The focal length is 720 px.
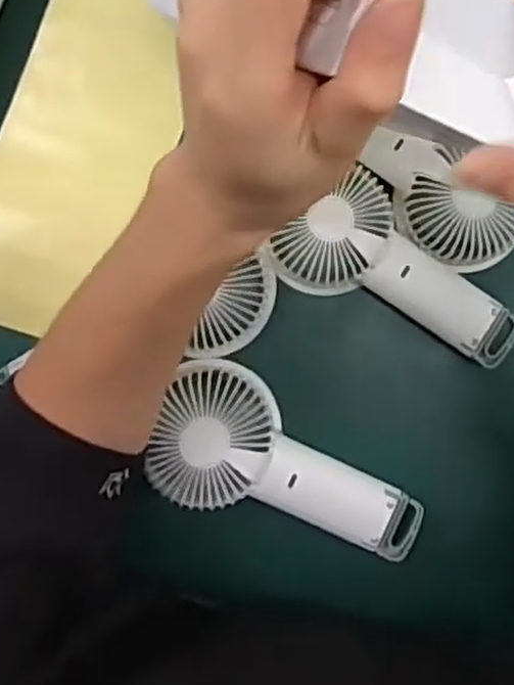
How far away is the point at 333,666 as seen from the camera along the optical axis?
0.362 metres

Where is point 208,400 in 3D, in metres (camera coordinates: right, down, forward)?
(-0.027, 0.032, 0.446)

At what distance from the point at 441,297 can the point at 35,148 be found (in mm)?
283

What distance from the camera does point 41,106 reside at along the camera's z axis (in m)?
0.478

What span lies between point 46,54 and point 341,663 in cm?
39.8

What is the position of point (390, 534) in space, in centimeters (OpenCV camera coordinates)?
(8.3, 11.5, 45.8)

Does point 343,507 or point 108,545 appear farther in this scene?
point 343,507

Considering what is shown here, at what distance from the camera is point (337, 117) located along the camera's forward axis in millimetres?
202

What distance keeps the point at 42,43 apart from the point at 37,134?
0.196ft

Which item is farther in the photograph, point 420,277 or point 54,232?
point 54,232

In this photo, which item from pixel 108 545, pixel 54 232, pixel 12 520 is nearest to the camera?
pixel 12 520

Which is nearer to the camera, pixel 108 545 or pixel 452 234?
pixel 108 545

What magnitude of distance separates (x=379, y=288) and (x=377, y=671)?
0.208 meters

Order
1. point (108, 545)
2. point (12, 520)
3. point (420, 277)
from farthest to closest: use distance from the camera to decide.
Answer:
point (420, 277) → point (108, 545) → point (12, 520)

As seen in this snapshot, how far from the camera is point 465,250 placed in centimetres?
45.6

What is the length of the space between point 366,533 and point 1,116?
0.351 metres

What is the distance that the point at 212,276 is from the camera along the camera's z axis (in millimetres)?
304

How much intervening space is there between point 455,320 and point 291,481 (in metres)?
0.140

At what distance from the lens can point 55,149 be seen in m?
0.488

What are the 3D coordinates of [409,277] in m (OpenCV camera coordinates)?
(0.096, -0.041, 0.447)

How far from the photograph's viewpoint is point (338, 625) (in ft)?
1.387

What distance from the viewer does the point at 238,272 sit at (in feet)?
1.481

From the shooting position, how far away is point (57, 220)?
1.638 feet
